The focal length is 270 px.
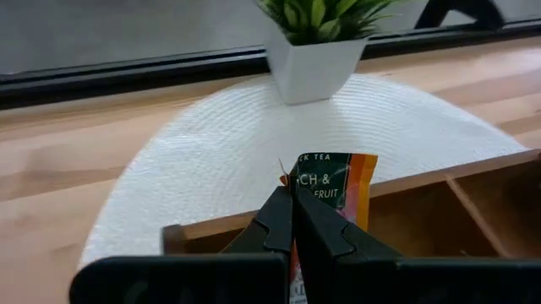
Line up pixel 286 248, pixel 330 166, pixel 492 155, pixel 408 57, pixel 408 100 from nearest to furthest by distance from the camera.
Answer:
pixel 286 248
pixel 330 166
pixel 492 155
pixel 408 100
pixel 408 57

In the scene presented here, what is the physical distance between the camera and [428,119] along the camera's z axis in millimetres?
262

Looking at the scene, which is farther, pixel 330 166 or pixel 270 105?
pixel 270 105

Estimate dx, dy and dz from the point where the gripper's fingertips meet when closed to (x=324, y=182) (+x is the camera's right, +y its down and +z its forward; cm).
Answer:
(1.1, -0.8, 0.0)

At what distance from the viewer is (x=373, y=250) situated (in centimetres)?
6.1

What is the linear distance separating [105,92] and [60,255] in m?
0.150

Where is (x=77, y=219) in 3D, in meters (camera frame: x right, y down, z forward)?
(-0.131, 0.044, 0.182)

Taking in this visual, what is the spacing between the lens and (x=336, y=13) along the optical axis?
0.593 ft

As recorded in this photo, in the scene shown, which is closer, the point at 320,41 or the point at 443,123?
the point at 320,41

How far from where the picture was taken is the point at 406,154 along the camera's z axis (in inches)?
9.29

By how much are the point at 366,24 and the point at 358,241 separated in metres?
0.185

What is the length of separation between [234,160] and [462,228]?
0.160 m

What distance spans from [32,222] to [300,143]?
19.8 cm

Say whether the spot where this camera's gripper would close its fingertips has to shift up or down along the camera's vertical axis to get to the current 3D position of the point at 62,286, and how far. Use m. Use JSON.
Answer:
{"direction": "down", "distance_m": 0.058}

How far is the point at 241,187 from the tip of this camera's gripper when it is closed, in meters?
0.102

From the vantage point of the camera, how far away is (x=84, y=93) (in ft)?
0.819

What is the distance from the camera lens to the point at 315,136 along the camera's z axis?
0.789 ft

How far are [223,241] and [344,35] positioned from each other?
16.7 cm

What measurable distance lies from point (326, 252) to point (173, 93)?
240 mm

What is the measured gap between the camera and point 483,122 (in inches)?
10.60

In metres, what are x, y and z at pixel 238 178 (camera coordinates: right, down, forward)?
(-0.026, 0.019, 0.210)

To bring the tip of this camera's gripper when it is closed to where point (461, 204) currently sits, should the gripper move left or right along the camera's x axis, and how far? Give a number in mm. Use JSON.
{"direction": "right", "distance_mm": 101}

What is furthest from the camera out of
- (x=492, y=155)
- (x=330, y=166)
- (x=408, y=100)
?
(x=408, y=100)

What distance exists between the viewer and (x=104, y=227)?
17.9cm

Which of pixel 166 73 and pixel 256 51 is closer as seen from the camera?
pixel 166 73

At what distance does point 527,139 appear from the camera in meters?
0.259

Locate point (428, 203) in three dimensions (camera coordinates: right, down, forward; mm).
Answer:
(100, 31, 175)
